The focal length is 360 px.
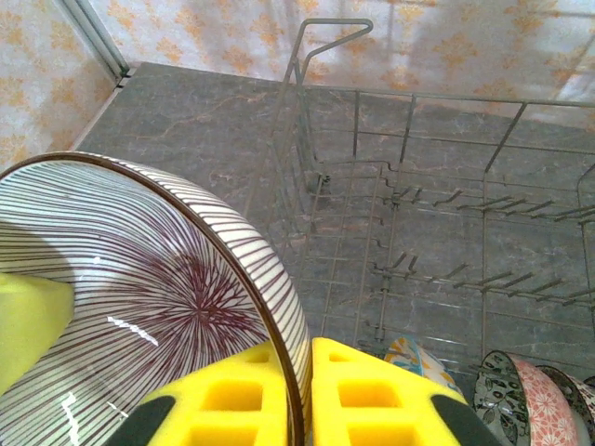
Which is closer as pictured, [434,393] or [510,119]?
[434,393]

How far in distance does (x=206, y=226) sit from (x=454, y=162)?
0.525 m

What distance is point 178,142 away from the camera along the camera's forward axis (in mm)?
614

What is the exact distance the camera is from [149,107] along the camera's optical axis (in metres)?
0.664

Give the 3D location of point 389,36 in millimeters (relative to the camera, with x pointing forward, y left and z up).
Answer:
(515, -125, 261)

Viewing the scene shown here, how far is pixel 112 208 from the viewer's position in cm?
11.8

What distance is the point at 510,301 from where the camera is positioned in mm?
430

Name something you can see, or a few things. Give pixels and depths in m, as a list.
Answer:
- dish rack (418, 232): 0.485 m
- striped bowl (139, 297): 0.138 m

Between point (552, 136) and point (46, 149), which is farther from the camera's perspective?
point (46, 149)

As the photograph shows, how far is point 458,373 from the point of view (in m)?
0.400

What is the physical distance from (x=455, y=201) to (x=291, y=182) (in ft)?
0.768

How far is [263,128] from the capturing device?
60.5 cm

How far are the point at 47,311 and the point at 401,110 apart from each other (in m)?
0.570

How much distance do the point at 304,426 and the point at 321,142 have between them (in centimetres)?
53.4

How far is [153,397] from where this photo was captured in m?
0.065

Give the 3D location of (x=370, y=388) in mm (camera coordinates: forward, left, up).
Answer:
(71, -14, -33)

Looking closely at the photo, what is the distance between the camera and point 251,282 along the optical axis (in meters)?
0.070

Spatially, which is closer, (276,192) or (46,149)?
(276,192)
